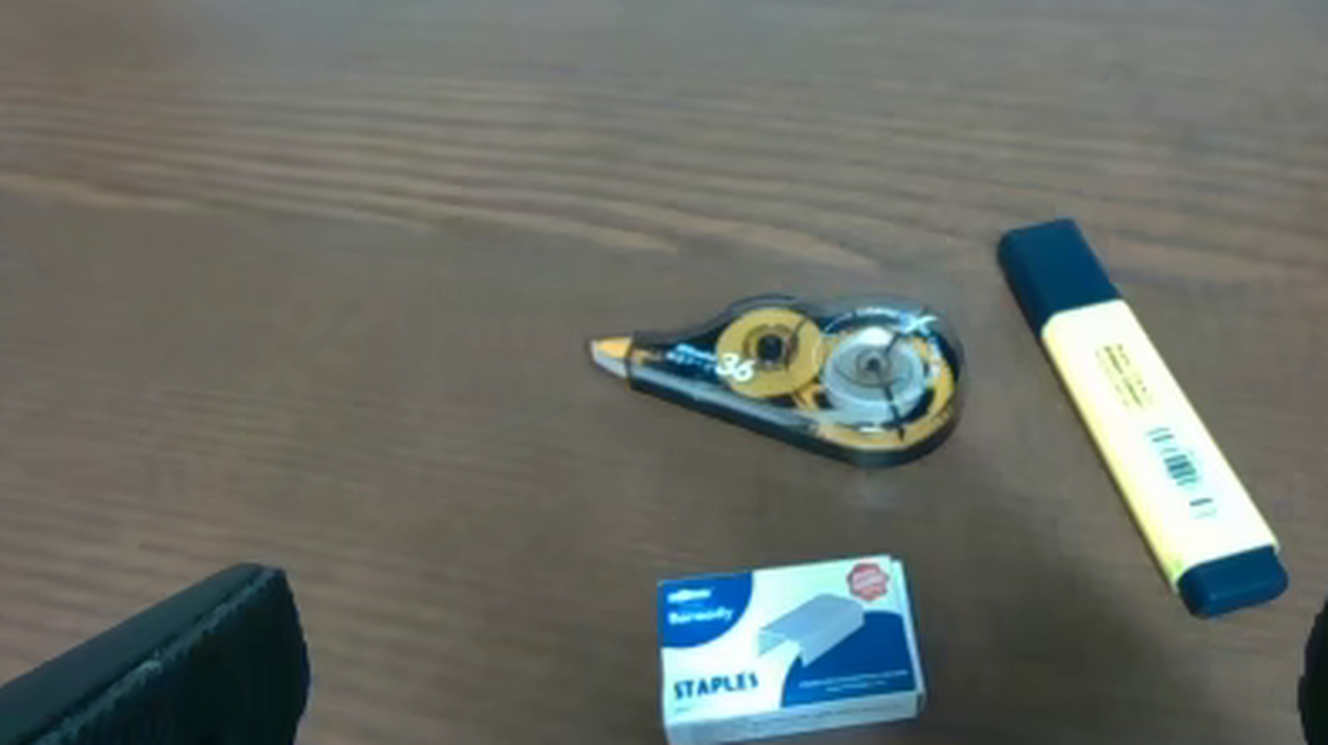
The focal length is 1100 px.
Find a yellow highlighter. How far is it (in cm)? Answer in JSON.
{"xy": [1184, 497], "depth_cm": 24.6}
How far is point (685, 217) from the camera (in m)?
0.343
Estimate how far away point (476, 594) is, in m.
0.250
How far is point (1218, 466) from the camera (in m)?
0.251
